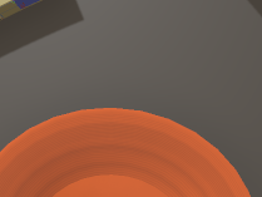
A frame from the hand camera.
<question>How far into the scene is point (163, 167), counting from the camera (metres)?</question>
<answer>The z-distance from the camera to point (163, 167) is 0.205 metres.</answer>
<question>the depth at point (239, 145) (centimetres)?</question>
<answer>From where the picture was taken, point (239, 145) is about 21.7 centimetres away.</answer>
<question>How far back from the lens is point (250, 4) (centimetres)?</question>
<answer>Along the camera's viewing axis, point (250, 4) is 22.3 centimetres out.</answer>
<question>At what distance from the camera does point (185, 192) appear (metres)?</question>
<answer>Relative to the camera, point (185, 192) sits at a depth of 0.206 metres.</answer>
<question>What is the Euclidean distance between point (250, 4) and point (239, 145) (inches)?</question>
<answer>The vector from point (250, 4) to point (239, 145) has a length of 4.0 inches.</answer>
